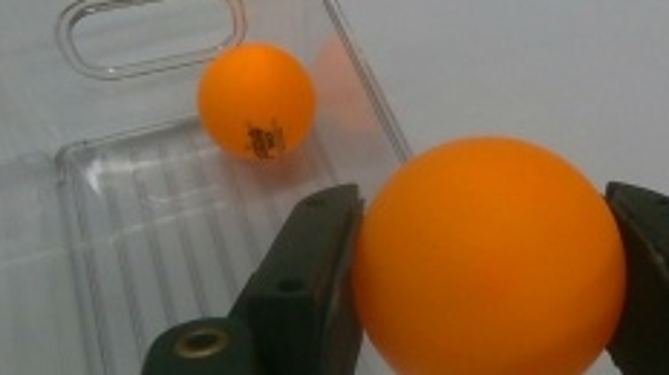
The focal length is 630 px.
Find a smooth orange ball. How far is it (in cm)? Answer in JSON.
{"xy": [258, 87], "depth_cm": 20.4}
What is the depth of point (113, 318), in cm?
19.7
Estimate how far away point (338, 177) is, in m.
0.235
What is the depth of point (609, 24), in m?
0.300
